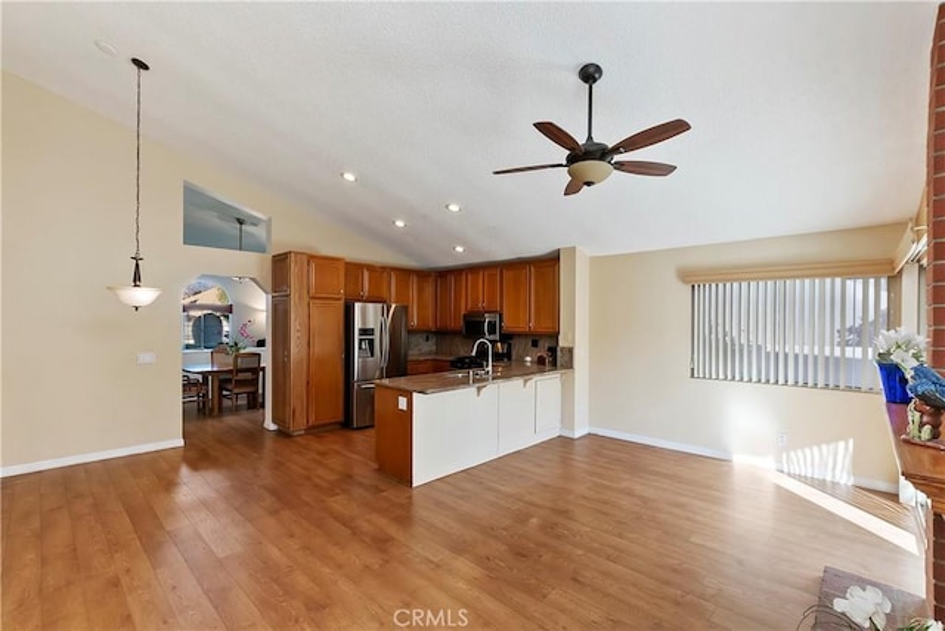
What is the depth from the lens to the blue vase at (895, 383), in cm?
199.3
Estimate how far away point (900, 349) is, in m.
1.712
